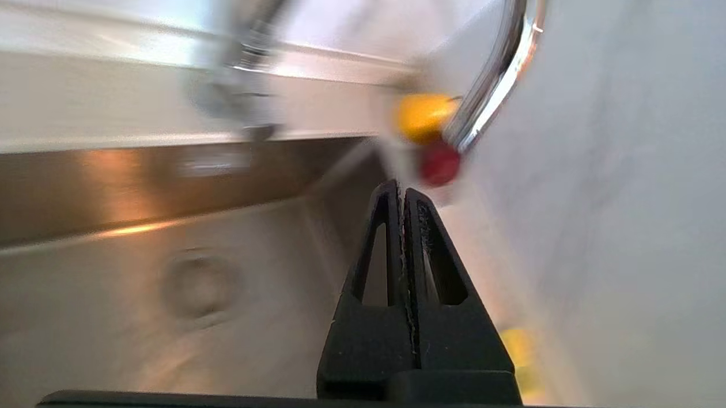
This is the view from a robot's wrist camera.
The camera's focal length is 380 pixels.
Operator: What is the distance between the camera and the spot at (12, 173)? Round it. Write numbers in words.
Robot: Thirteen inches.
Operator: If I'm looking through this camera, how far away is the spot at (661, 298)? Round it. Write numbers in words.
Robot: Nineteen inches.
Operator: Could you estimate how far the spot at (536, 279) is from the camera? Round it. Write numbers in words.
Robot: Twenty-four inches.
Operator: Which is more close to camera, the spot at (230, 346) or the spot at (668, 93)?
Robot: The spot at (668, 93).
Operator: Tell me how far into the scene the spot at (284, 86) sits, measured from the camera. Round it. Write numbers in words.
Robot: Twenty-one inches.
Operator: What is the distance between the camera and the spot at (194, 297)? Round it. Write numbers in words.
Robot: Twenty-one inches.
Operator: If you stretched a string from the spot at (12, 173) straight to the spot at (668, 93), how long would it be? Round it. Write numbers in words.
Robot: Twenty-eight inches.
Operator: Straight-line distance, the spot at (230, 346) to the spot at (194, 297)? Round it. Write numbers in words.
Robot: Four inches.
